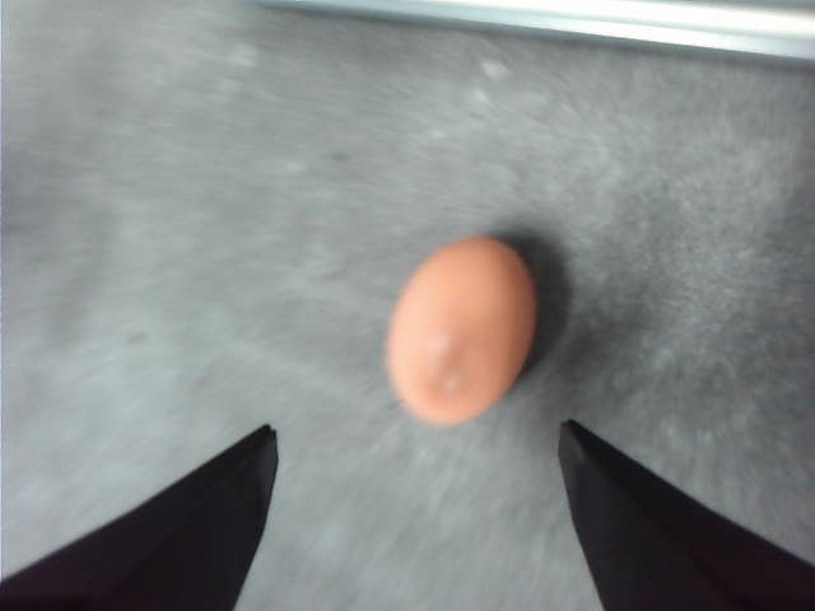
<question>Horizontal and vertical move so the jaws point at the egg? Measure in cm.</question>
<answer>right by 1.3, then up by 0.6</answer>
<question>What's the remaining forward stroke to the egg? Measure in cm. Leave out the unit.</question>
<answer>5.2</answer>
